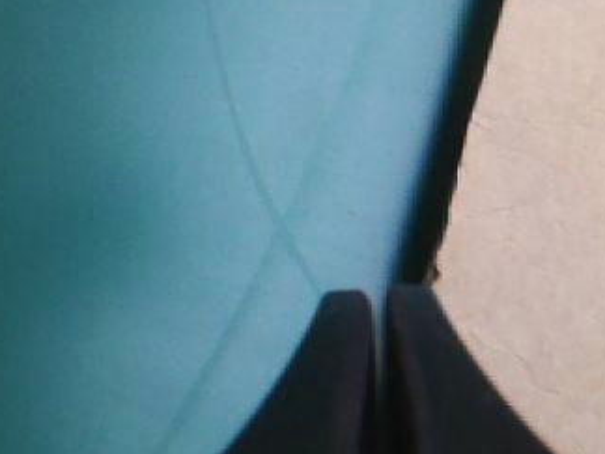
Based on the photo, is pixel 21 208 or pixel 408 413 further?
pixel 21 208

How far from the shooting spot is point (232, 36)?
26.5cm

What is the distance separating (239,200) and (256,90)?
32 mm

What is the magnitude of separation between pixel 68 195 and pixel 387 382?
17.0 cm

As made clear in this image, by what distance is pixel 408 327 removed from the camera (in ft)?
0.340

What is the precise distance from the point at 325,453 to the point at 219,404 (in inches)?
7.77

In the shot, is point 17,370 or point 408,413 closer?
point 408,413

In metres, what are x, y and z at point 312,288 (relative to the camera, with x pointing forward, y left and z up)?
(0.279, -0.003, -0.018)

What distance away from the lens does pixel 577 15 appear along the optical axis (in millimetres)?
290

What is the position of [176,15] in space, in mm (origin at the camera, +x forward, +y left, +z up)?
(260, 36, 60)

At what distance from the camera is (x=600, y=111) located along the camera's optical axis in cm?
29.6

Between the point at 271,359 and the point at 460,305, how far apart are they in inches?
2.39

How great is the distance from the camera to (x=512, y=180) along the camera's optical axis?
29.0 centimetres

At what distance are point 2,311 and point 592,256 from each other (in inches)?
7.08

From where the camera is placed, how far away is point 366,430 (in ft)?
0.318

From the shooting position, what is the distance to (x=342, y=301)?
113 mm

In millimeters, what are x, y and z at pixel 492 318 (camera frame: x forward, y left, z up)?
(293, -60, -29)

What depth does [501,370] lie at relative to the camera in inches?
11.65

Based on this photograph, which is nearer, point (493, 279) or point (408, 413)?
point (408, 413)

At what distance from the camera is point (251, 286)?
0.274 metres

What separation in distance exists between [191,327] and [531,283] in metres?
0.108
